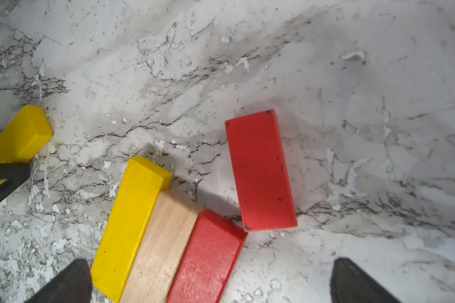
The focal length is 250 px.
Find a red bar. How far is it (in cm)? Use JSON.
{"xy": [267, 207], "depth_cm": 13.7}
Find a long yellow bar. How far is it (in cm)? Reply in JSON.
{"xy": [147, 179], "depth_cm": 16.5}
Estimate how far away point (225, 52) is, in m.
0.163
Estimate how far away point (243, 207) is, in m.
0.142
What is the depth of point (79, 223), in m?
0.202
